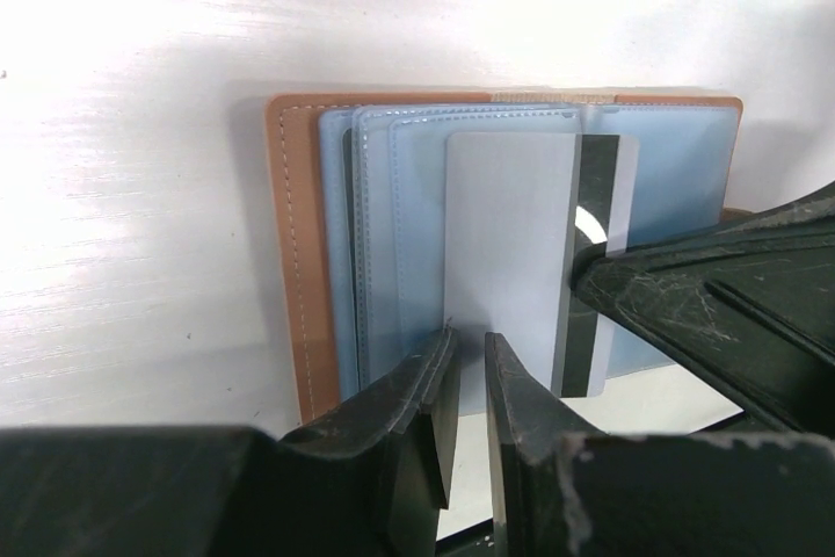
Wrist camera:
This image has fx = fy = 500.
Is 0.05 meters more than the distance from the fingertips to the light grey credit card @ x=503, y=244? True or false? True
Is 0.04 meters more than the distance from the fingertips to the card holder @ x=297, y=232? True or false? False
